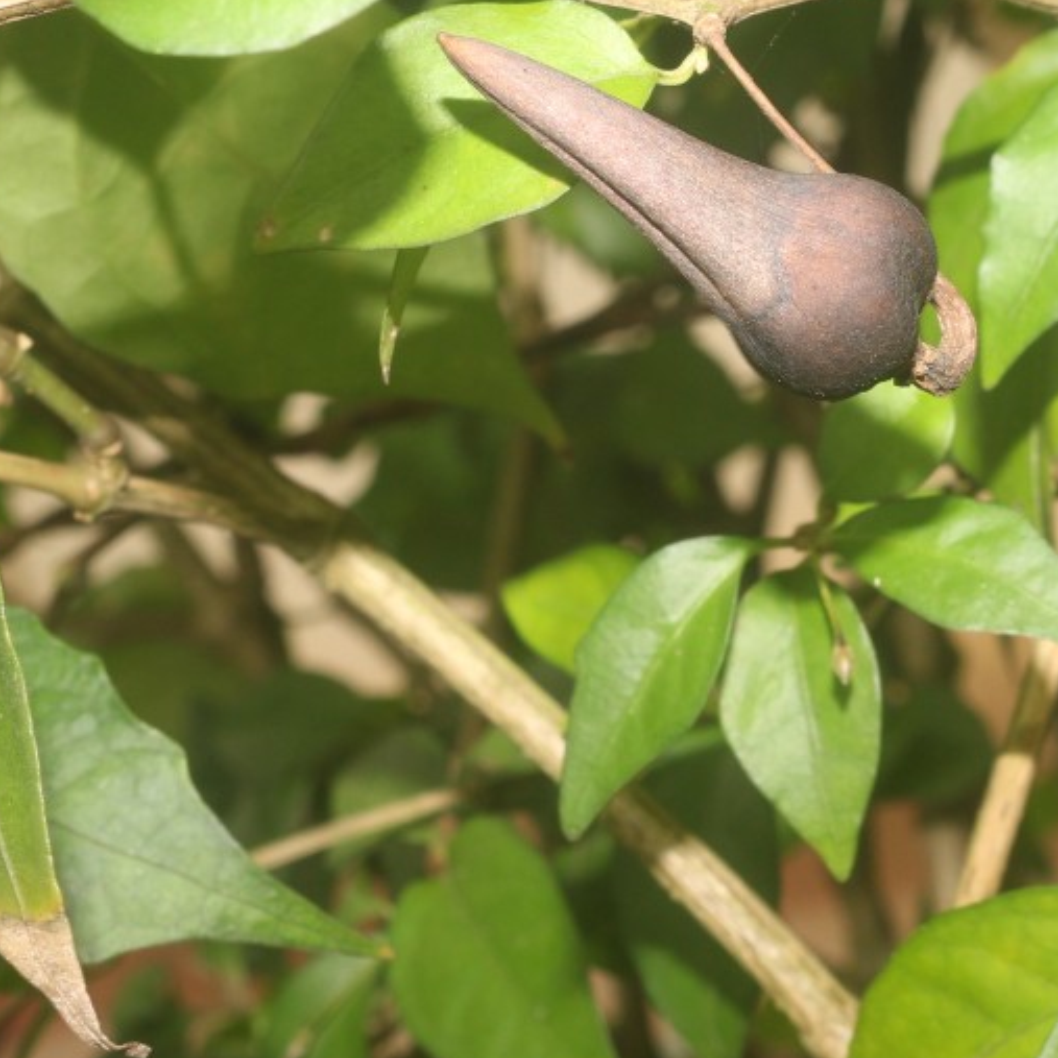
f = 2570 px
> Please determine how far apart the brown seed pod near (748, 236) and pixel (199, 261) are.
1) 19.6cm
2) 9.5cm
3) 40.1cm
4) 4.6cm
4) 4.6cm
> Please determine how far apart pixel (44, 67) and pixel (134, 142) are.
0.7cm
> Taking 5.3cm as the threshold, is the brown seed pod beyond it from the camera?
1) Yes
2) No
1) Yes
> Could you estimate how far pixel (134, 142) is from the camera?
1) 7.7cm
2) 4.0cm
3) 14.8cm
3) 14.8cm
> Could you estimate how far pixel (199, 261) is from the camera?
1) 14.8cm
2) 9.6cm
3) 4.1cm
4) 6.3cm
1) 14.8cm
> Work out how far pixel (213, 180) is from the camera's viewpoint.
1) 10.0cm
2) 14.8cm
2) 14.8cm
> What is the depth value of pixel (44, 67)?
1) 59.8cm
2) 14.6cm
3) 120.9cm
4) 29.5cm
2) 14.6cm
